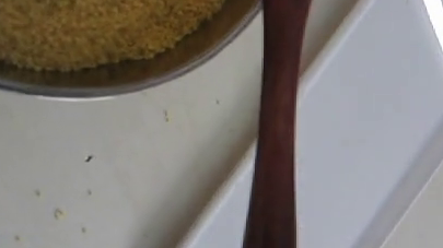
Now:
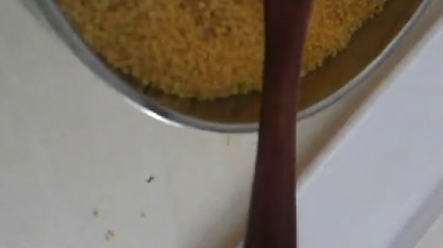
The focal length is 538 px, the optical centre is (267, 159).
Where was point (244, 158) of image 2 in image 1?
[188, 131]
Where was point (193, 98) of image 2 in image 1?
[55, 71]
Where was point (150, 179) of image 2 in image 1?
[89, 158]
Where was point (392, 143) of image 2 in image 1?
[357, 104]
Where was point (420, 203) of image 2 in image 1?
[408, 162]
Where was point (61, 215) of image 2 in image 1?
[2, 197]
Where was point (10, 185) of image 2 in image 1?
out of view
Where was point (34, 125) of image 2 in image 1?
out of view
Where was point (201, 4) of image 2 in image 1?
out of view
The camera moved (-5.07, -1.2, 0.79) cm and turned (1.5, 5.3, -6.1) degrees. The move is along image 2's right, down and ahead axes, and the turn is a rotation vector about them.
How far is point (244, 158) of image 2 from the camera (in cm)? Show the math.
In image 1: (188, 131)
Lens distortion: small
Without the rotation = (188, 131) rotated by (-1.5, -5.3, 6.1) degrees = (139, 134)
Parallax in x = 139 - 244 = -105 px
Pixels from centre = 139 - 267 = -128 px
Depth = (focal length × move right - pixels from centre × move ahead) / parallax = (538 × (-5.07) - (-128) × 0.79) / (-105) = (-2727.66 - (-101.12)) / (-105) = -2626.54 / (-105) = 25.0 cm
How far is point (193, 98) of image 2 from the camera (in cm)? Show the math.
In image 1: (55, 71)
Lens distortion: small
Without the rotation = (55, 71) rotated by (-1.5, -5.3, 6.1) degrees = (7, 57)
Parallax in x = 7 - 193 = -186 px
Pixels from centre = 7 - 267 = -260 px
Depth = (focal length × move right - pixels from centre × move ahead) / parallax = (538 × (-5.07) - (-260) × 0.79) / (-186) = (-2727.66 - (-205.4)) / (-186) = -2522.26 / (-186) = 13.6 cm
